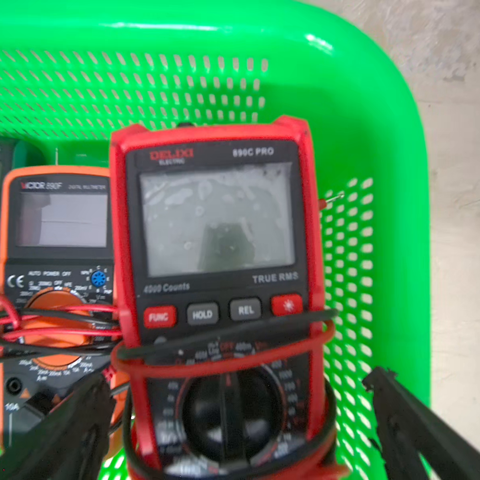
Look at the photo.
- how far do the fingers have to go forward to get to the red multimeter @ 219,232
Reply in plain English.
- Moving straight along its axis, the tool tip reaches the level of the red multimeter @ 219,232 after 29 mm.
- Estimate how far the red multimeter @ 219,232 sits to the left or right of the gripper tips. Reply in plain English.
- Taken left-right from the claw, the red multimeter @ 219,232 is located 9 mm to the left.
